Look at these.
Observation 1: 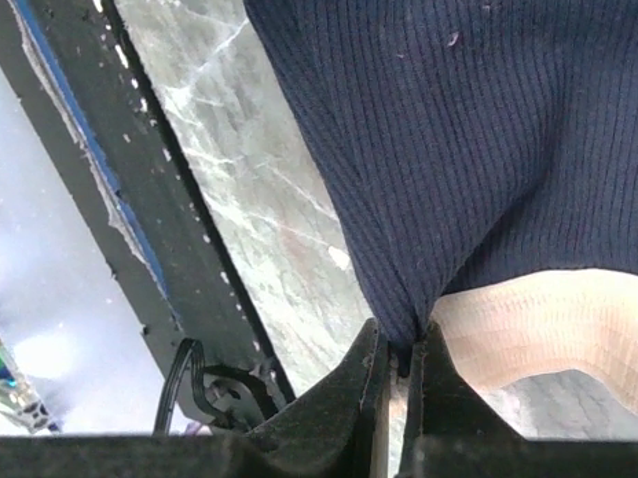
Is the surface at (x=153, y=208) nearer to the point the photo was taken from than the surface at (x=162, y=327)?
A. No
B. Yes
B
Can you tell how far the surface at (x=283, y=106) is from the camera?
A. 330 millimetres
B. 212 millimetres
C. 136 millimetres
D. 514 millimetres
B
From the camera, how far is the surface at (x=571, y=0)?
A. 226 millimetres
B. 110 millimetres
B
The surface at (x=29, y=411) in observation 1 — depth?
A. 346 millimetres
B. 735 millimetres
B
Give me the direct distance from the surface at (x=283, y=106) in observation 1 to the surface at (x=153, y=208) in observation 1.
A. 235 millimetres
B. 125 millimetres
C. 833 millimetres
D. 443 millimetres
B
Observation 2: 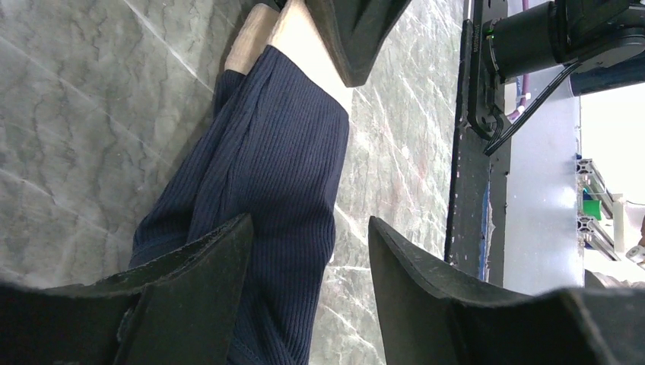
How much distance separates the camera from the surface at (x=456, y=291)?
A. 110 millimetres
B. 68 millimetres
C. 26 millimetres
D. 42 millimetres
B
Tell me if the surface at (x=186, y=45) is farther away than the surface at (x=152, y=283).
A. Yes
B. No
A
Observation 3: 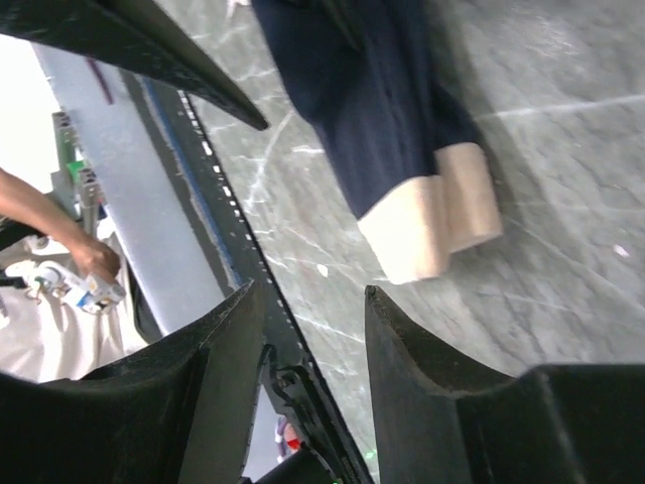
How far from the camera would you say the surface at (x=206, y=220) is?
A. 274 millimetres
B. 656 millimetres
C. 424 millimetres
C
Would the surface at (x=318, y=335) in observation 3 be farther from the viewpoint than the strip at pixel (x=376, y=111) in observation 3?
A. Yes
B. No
A
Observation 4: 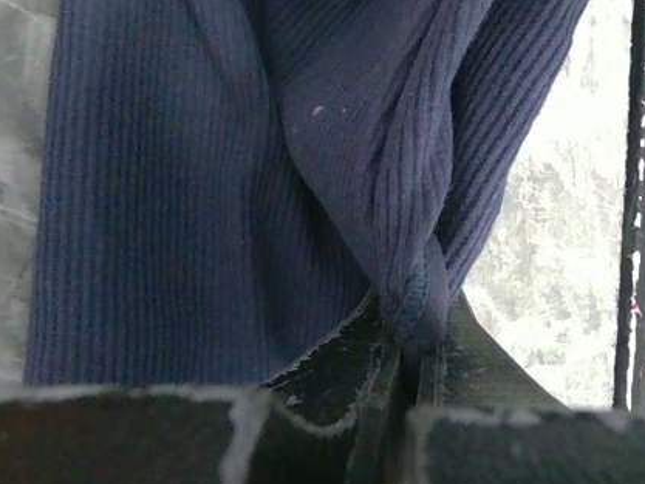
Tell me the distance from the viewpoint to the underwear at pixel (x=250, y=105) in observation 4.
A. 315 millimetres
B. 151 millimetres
B
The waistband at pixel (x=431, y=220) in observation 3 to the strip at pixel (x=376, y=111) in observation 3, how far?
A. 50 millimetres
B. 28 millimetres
A
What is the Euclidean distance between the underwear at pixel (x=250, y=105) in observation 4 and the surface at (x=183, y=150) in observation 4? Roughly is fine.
17 millimetres
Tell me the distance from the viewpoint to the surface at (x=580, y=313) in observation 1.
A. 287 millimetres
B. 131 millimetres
B
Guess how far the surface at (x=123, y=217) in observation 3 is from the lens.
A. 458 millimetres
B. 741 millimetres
B
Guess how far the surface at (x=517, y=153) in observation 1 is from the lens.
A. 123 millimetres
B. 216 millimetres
A
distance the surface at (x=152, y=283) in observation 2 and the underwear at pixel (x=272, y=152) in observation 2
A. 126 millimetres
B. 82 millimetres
B
